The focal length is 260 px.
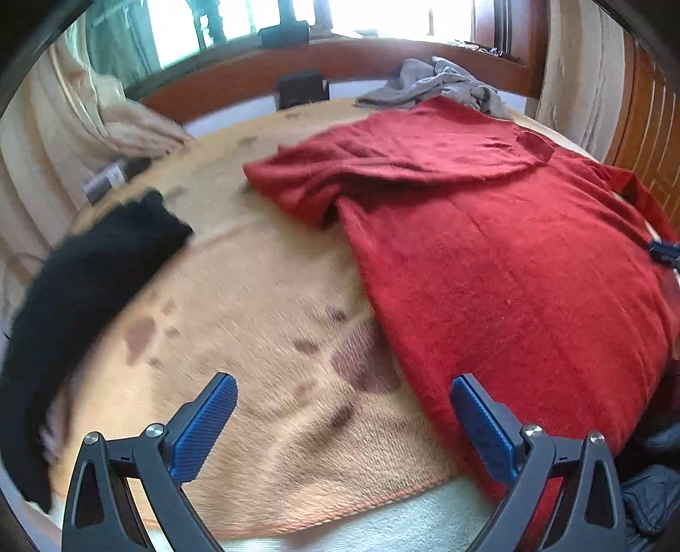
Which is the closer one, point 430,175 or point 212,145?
point 430,175

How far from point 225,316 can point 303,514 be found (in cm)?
12.6

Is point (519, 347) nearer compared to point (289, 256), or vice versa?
point (519, 347)

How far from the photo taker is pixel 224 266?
7.31 inches

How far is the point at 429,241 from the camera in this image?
0.551ft

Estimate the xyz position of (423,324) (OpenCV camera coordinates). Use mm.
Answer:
(42, 14, 134)

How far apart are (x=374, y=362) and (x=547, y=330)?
10.8cm

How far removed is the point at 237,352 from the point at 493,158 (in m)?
0.323

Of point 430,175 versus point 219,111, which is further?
point 219,111

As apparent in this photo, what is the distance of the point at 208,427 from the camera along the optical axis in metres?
0.079

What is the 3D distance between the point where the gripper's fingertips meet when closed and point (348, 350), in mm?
10

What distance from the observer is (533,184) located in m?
0.217

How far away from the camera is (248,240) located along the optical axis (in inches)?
7.85

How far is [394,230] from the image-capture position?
17.5 centimetres

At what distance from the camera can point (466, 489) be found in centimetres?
9.0

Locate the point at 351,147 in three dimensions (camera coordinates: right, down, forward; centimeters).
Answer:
(0.8, -16.3, 24.9)

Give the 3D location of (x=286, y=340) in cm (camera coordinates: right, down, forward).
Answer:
(-3.3, 2.4, 14.5)

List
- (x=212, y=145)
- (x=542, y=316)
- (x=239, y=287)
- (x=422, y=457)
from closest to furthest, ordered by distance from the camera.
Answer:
(x=422, y=457) → (x=542, y=316) → (x=239, y=287) → (x=212, y=145)

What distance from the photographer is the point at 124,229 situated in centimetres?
17.6

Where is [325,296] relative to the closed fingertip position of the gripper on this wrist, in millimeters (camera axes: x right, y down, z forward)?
(-11, -36, 29)

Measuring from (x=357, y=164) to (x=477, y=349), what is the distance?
179 mm

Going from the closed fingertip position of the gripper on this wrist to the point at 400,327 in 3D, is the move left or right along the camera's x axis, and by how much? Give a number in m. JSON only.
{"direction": "right", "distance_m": 0.029}

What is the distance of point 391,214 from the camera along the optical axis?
185 millimetres

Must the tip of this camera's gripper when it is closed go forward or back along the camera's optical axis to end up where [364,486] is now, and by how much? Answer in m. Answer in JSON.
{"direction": "back", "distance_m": 0.034}

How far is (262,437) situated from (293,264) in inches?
4.47

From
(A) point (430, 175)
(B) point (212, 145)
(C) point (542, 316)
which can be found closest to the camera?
(C) point (542, 316)

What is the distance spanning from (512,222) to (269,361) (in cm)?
21.0
